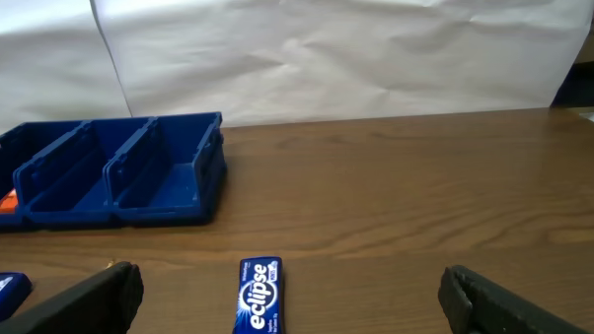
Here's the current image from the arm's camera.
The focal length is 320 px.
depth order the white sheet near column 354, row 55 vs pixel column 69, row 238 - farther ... The white sheet near column 354, row 55.
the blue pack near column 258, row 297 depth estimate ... 258 mm.
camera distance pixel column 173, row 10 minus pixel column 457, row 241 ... 171 mm.
